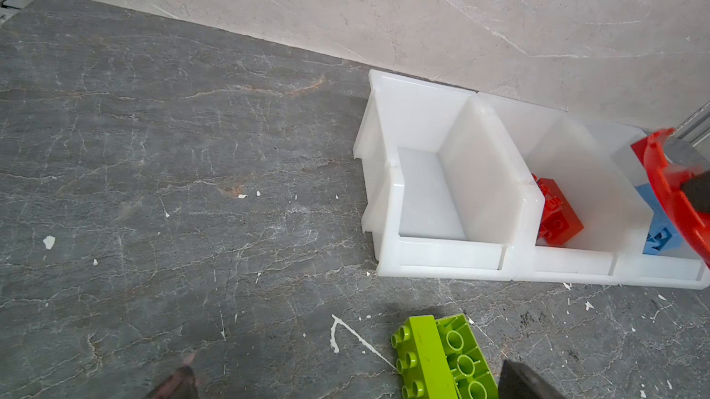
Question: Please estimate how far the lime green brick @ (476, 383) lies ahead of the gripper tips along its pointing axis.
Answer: The lime green brick @ (476, 383) is 0.077 m ahead.

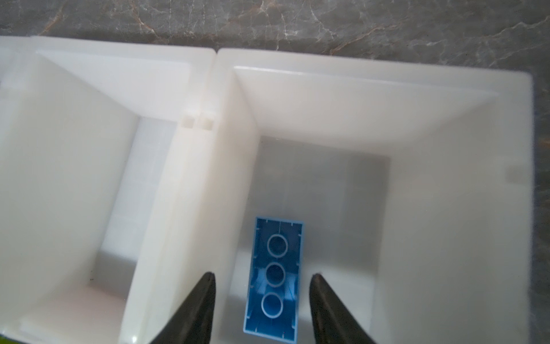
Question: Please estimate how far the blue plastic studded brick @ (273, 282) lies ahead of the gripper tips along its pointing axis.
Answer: The blue plastic studded brick @ (273, 282) is 0.013 m ahead.

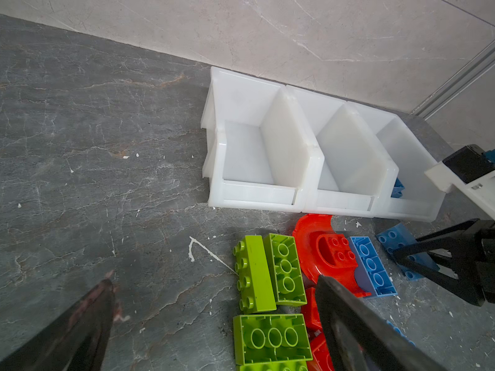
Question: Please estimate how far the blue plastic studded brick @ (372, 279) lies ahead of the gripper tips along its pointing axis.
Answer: The blue plastic studded brick @ (372, 279) is 0.102 m ahead.

